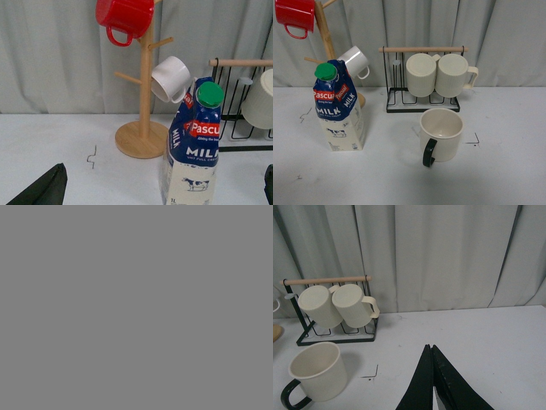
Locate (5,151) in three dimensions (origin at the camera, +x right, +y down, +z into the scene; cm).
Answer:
(-27.3, 10.1, 50.0)

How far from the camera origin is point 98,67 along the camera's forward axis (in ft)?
1.798

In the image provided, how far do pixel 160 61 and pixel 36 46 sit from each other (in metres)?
0.260

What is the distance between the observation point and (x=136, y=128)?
0.553m

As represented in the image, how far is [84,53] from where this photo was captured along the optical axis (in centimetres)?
52.8

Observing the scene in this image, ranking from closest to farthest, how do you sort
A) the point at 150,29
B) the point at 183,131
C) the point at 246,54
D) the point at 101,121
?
1. the point at 183,131
2. the point at 150,29
3. the point at 246,54
4. the point at 101,121

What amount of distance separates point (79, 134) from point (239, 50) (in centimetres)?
40.1

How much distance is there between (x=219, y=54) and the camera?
0.547 metres

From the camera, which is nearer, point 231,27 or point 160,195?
point 160,195

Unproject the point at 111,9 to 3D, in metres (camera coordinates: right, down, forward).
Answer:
(-0.036, -0.133, 0.353)

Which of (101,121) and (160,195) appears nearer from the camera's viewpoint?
(160,195)

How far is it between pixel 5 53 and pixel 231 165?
51.6 cm

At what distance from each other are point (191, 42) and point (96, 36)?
196 millimetres

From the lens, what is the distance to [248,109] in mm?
476

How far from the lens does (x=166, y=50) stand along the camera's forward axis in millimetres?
518

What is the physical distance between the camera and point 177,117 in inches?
14.69

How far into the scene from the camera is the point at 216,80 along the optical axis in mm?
550

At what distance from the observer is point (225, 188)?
0.419m

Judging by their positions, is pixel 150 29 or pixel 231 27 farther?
pixel 231 27

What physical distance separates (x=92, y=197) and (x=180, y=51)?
1.110 feet

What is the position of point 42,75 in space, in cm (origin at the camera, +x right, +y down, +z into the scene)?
(-21.0, -5.9, 54.6)

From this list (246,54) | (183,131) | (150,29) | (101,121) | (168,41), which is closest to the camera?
(183,131)

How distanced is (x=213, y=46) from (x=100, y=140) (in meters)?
0.321
